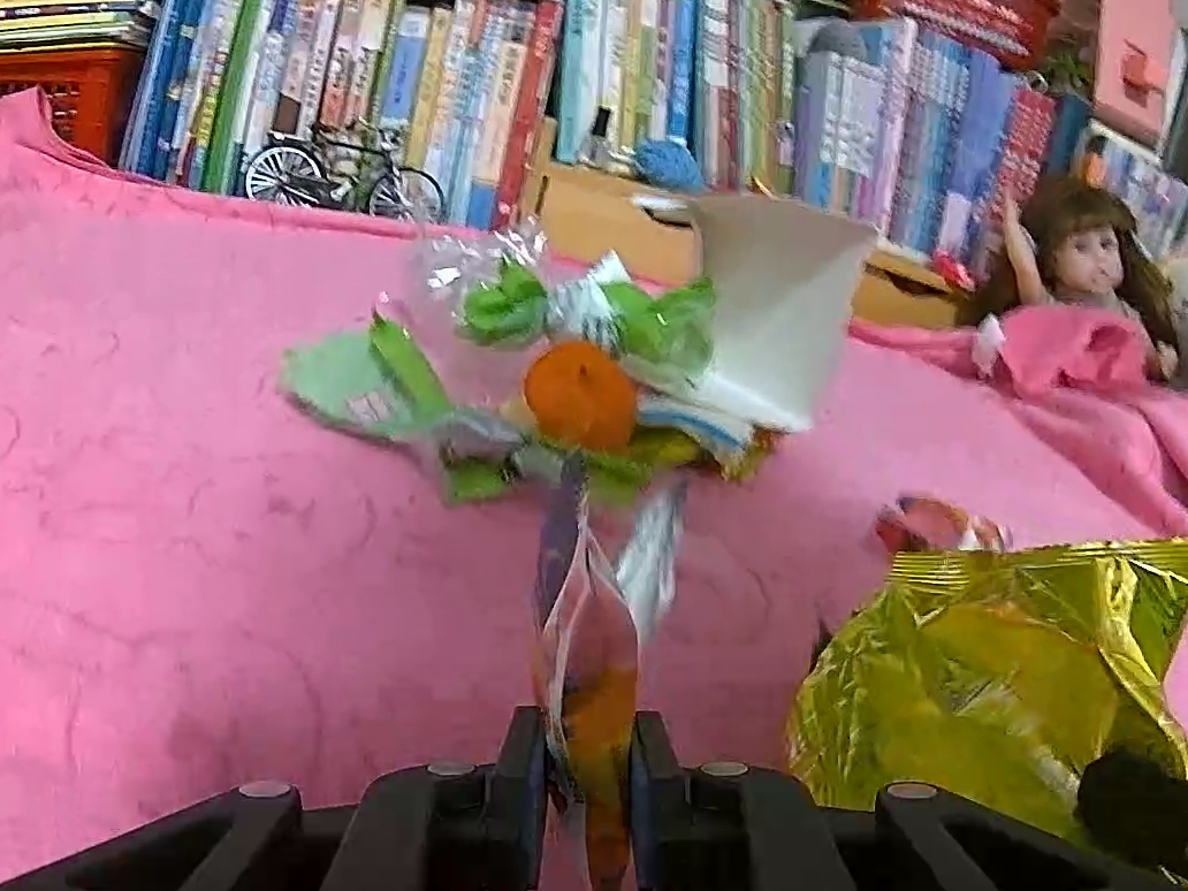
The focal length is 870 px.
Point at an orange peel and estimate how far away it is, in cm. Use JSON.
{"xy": [583, 394], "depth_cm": 32.0}
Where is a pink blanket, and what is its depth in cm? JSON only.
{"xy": [24, 512], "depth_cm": 22.2}
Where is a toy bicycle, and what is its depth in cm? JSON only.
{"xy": [341, 173], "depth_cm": 67.1}
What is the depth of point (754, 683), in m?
0.24
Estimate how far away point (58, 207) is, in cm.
53.5
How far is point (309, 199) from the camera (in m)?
0.64
